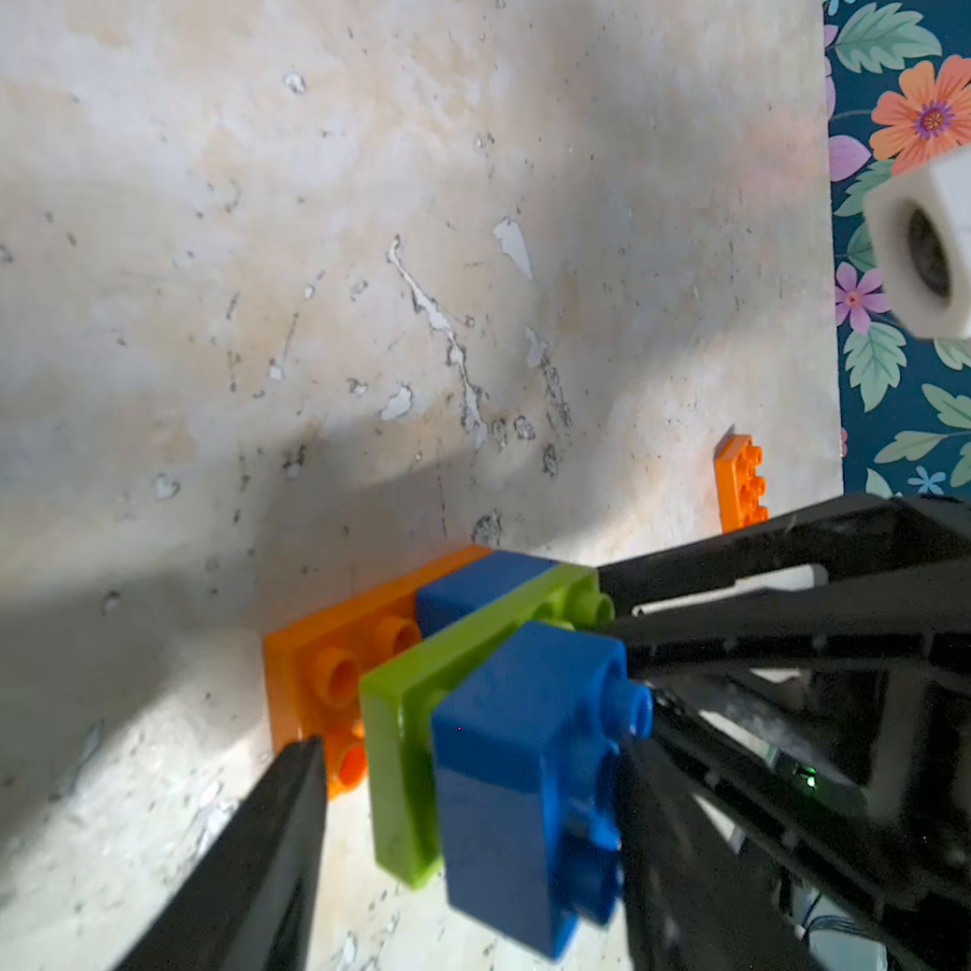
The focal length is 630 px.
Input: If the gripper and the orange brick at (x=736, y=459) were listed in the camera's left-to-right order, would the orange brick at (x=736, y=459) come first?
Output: no
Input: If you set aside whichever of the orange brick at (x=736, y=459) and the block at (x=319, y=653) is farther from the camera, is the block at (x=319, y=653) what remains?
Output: yes
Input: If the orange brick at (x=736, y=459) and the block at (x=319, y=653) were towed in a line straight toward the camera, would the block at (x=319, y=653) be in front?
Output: yes
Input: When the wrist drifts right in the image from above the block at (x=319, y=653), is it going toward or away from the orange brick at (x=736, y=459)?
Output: toward
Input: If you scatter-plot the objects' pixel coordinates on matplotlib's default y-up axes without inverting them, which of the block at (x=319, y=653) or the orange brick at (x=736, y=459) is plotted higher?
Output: the block
